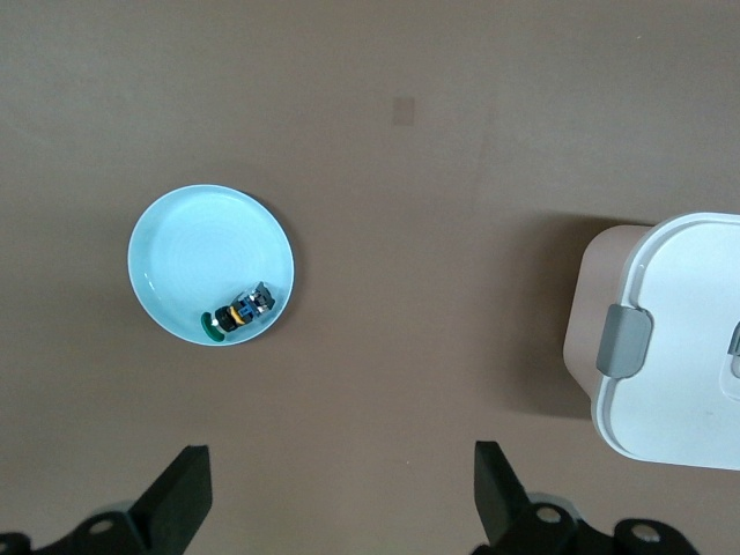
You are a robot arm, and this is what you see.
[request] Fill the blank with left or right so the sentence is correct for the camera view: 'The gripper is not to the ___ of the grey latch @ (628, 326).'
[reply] Right.
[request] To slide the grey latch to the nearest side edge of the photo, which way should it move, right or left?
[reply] Right.
